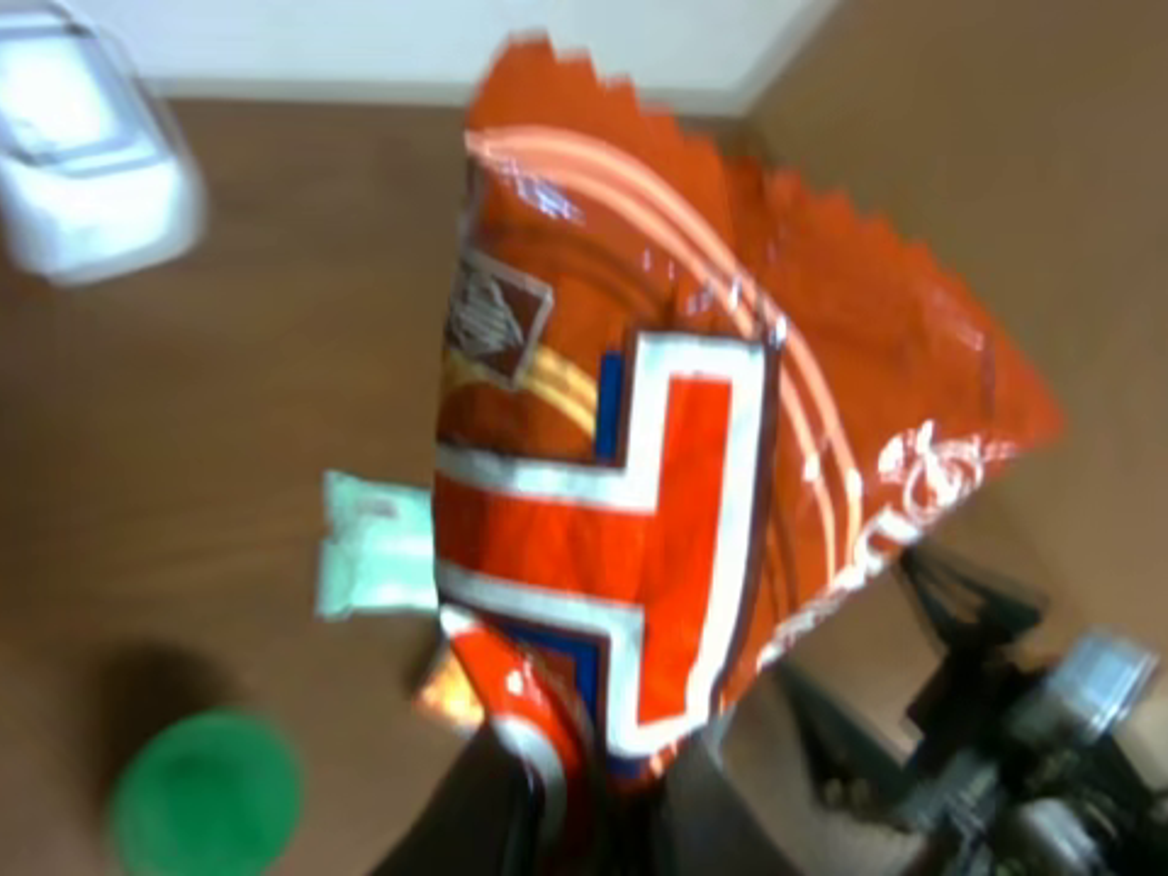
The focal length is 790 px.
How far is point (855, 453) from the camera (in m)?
0.076
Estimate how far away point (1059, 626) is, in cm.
83.5
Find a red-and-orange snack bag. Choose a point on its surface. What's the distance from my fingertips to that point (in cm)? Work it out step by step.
Where the fingertips would meet: at (564, 718), depth ≈ 9.5 cm
Red-and-orange snack bag: at (743, 390), depth ≈ 7.3 cm
Forward = object depth − fingertip depth = 7.3 − 9.5 = -2.2 cm
Right of the fingertips ≈ 1.7 cm
Down from the fingertips ≈ -3.8 cm
Straight-line distance = √(forward² + right² + down²) = √((-2.2)² + 1.7² + (-3.8)²) = 4.7 cm
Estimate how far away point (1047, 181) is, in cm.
77.9
